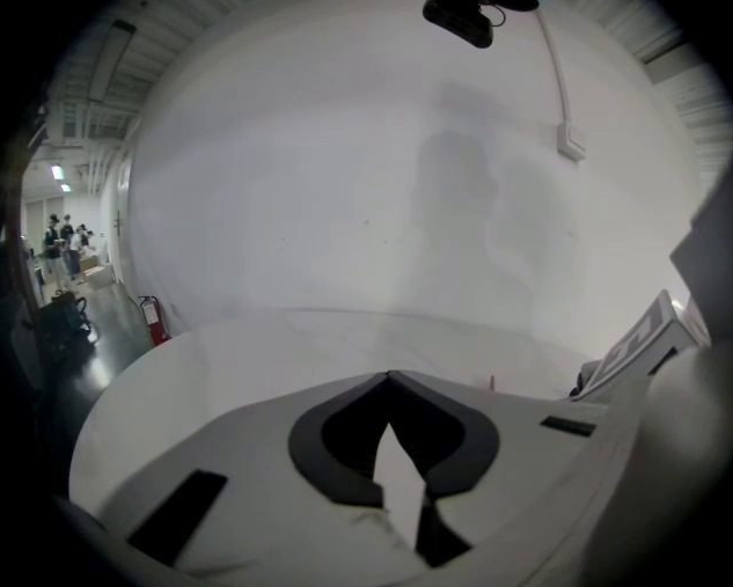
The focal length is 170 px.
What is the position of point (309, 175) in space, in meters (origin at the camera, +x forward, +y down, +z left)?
(0.366, -0.287, 0.141)

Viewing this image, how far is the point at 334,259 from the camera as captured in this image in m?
0.430

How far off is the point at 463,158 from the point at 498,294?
13.97 inches

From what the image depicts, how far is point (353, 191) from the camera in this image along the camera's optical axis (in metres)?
0.370

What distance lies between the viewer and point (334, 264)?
43.3 cm

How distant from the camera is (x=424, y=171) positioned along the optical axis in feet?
1.077

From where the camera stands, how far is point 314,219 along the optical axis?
40.3 centimetres

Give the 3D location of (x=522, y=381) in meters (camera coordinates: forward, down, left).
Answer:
(0.245, 0.173, -0.299)

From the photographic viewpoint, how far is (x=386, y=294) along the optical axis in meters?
0.440

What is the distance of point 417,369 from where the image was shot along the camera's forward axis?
26.4 cm

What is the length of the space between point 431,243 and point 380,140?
0.270 meters

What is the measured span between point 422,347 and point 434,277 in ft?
0.607

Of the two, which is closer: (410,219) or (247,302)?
(410,219)

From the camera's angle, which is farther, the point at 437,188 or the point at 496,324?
the point at 496,324

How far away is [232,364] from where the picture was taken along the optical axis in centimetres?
20.7

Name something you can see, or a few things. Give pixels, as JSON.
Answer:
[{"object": "glossy floor", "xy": [99, 345]}, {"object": "red fire extinguisher", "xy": [151, 320]}, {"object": "ribbed ceiling", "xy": [94, 102]}]

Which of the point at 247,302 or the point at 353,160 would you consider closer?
the point at 353,160

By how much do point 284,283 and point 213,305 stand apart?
35.4 cm
